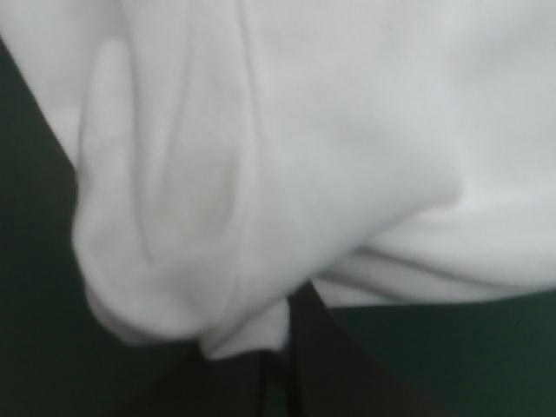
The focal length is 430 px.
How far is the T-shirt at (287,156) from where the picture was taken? Roughly 9.8 cm.
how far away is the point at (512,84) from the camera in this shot Close to 10.6 cm.
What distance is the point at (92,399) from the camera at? Somewhere near 13.7 cm.
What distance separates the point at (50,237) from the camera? It's roughly 12.0 cm from the lens.
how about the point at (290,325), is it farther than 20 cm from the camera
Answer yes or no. No
